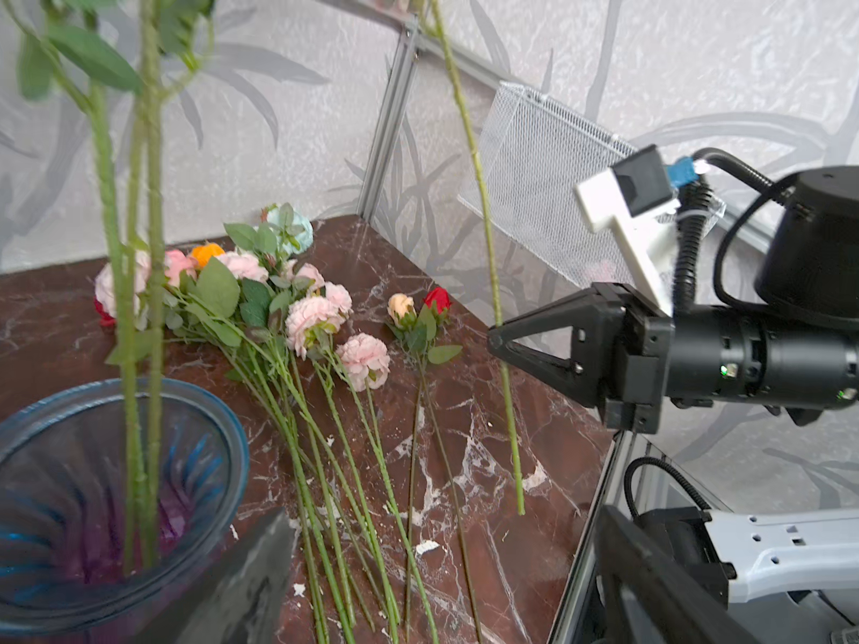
Q: How far would the fingers have to move in a straight line to touch the pink flower near (363, 352)? Tell me briefly.
A: 16.2 in from the fingertips.
Q: From the fingertips, how far forward (along the gripper axis) is the vase? Answer in a sentence.
A: The vase is 1.7 in ahead.
Q: Is the vase found on the right side of the jaws from the camera's view?
A: no
